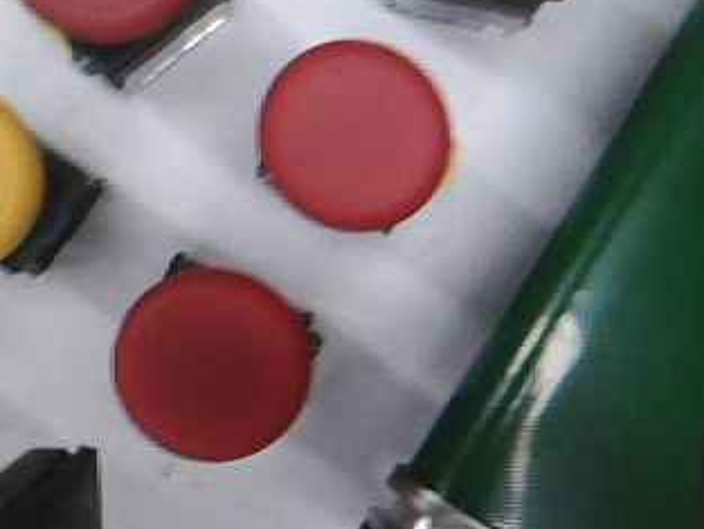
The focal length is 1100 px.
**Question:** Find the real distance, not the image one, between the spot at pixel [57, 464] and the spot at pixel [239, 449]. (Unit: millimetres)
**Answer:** 105mm

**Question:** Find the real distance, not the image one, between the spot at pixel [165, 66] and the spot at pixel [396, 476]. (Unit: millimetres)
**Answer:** 122mm

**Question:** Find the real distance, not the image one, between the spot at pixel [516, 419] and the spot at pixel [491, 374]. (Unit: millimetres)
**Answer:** 11mm

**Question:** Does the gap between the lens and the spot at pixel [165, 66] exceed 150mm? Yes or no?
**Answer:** yes

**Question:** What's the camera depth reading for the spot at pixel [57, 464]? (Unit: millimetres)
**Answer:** 112mm

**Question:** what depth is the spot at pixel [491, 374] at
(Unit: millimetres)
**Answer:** 229mm

